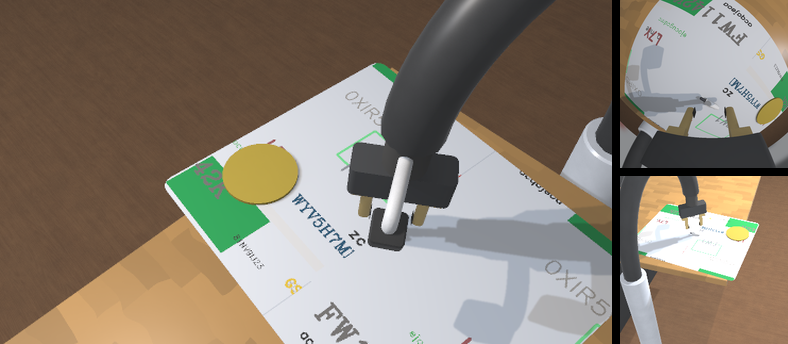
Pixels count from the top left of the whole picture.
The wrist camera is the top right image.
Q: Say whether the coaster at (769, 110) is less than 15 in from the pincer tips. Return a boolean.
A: true
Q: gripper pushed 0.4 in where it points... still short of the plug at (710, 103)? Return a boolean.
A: true
